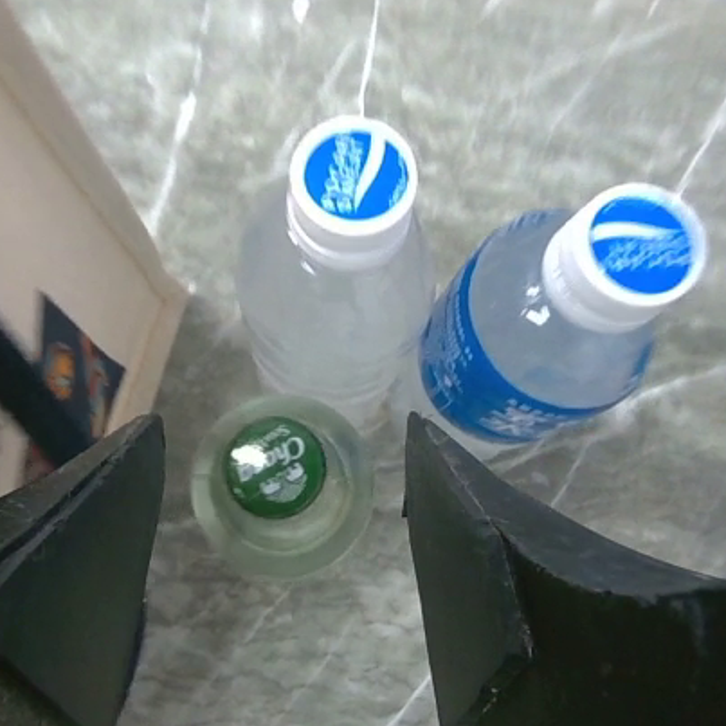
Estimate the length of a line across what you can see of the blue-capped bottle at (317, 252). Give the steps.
Actual size: about 5.9 cm
Edges: (250, 223), (432, 302)
Size in pixels = sqrt((432 - 250)^2 + (302 - 223)^2) = 198 px
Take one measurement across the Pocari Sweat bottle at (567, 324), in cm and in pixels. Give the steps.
Actual size: about 5.7 cm
Edges: (465, 266), (643, 368)
Size in pixels = sqrt((643 - 465)^2 + (368 - 266)^2) = 205 px
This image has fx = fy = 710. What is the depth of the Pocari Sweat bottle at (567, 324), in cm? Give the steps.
Distance from the camera = focal length * actual size / size in pixels = 710 * 5.7 / 205 = 19.7 cm
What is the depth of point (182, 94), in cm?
40.6
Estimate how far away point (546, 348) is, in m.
0.19
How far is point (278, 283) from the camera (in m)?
0.20
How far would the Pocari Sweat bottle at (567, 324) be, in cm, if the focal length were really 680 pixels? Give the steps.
Distance from the camera = focal length * actual size / size in pixels = 680 * 5.7 / 205 = 18.9 cm
